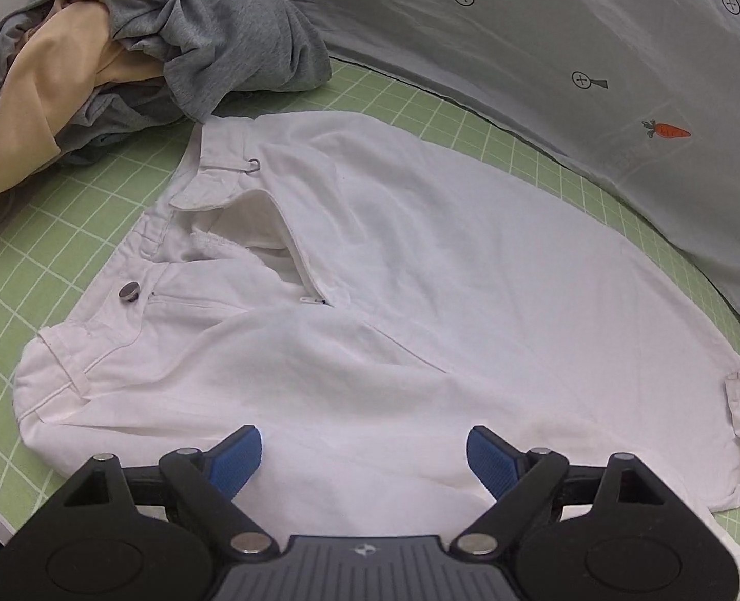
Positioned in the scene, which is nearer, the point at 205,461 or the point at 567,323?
the point at 205,461

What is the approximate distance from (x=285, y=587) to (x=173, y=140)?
1.365ft

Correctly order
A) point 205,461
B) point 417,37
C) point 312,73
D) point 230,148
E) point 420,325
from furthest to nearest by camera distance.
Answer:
point 417,37, point 312,73, point 230,148, point 420,325, point 205,461

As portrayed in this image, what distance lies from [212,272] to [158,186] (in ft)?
0.450

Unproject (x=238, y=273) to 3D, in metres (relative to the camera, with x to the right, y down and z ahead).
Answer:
(-0.089, -0.019, 0.249)

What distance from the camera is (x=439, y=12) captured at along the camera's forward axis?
0.416 metres

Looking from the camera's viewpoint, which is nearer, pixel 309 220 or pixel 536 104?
pixel 309 220

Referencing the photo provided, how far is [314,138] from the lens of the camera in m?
0.351

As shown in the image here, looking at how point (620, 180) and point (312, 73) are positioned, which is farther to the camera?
point (620, 180)

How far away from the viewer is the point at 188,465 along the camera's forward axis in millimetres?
79

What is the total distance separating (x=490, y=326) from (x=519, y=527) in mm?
241

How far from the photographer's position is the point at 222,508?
6.4 cm

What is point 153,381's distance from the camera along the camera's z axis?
0.635 ft

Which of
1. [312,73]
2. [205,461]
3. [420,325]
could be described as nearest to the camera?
[205,461]

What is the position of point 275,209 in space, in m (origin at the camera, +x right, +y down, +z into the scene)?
(-0.067, -0.066, 0.263)

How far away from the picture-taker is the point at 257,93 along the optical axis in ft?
1.351

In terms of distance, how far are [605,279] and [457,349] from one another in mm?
234

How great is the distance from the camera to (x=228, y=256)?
10.24 inches

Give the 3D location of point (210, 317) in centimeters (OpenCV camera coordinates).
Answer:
(-10.0, 0.9, 22.4)

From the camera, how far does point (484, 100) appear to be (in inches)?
19.26

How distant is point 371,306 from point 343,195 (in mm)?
114

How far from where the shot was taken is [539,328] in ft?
0.999

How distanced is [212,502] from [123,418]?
142 mm
